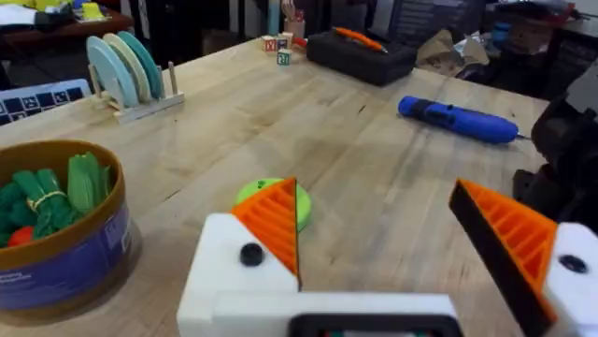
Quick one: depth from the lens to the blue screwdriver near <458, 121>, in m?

around 0.606m

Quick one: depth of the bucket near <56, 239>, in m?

around 0.233m

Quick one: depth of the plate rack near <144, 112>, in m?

around 0.569m

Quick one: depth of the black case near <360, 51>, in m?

around 0.795m

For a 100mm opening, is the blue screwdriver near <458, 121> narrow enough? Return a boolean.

true

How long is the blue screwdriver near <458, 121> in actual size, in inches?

around 9.5in

